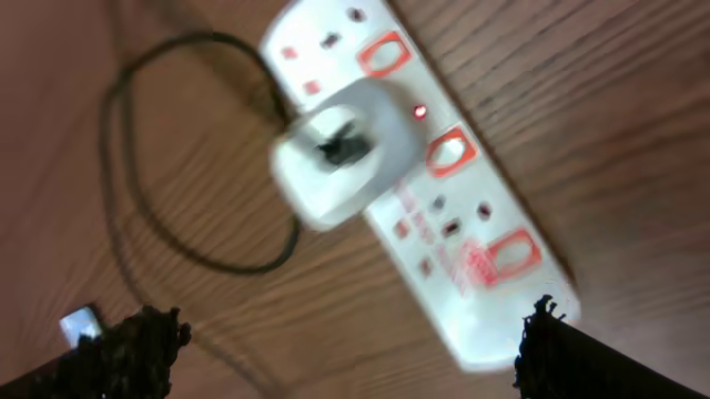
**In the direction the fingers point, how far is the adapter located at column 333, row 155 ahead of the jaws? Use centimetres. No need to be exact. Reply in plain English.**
7 cm ahead.

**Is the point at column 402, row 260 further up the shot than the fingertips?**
Yes.

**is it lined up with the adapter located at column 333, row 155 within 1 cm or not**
no

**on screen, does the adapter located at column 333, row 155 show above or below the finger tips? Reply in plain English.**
The adapter located at column 333, row 155 appears above the finger tips in the photo.

